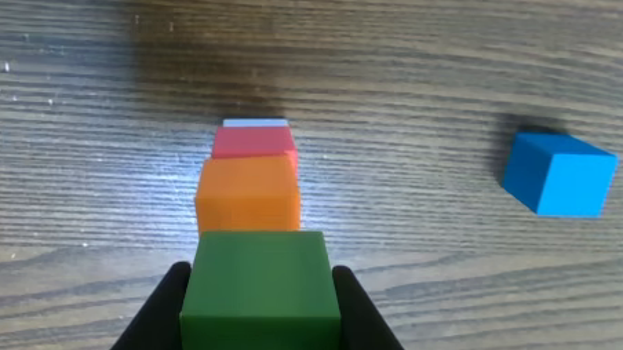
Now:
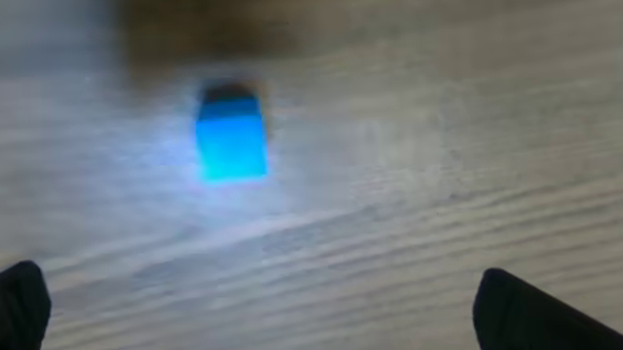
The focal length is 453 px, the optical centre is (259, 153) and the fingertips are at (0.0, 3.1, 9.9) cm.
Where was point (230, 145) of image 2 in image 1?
[579, 181]
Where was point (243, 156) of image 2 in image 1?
[586, 194]
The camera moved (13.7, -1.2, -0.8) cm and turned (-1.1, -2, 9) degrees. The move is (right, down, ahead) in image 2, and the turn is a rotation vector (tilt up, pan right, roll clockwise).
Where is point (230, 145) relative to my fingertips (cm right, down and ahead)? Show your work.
Same point in image 1: (579, 181)
Lens distortion: small
Corrected for the turn = (579, 181) rotated by (1.1, 2, -9) degrees = (603, 120)
Shift in x = 603 - 230 = 373 px
Pixels from centre = 603 - 259 = 344 px
Depth = (focal length * move right - pixels from centre * move ahead) / shift = (453 * 13.7 - 344 * (-0.8)) / 373 = (6206.1 - (-275.2)) / 373 = 6481.3 / 373 = 17.4 cm
Right of the camera = (x - centre x) * depth / focal length = (230 - 259) * 17.4 / 453 = -1.1 cm
Down from the camera = (y - centre y) * depth / focal length = (145 - 153) * 17.4 / 453 = -0.3 cm
From the fingertips = (right, down, depth) - fingertips = (-1.1, -0.3, 17.4) - (0.0, 3.1, 9.9) = (-1.1, -3.4, 7.5) cm
If I closed now, would that point be between the fingertips? no
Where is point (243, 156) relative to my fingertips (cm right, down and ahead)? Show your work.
Same point in image 1: (586, 194)
Lens distortion: small
Corrected for the turn = (586, 194) rotated by (1.1, 2, -9) degrees = (612, 132)
Shift in x = 612 - 243 = 369 px
Pixels from centre = 612 - 259 = 353 px
Depth = (focal length * move right - pixels from centre * move ahead) / shift = (453 * 13.7 - 353 * (-0.8)) / 369 = (6206.1 - (-282.4)) / 369 = 6488.5 / 369 = 17.6 cm
Right of the camera = (x - centre x) * depth / focal length = (243 - 259) * 17.6 / 453 = -0.6 cm
Down from the camera = (y - centre y) * depth / focal length = (156 - 153) * 17.6 / 453 = 0.1 cm
From the fingertips = (right, down, depth) - fingertips = (-0.6, 0.1, 17.6) - (0.0, 3.1, 9.9) = (-0.6, -3.0, 7.7) cm
If I closed now, would that point be between the fingertips? no
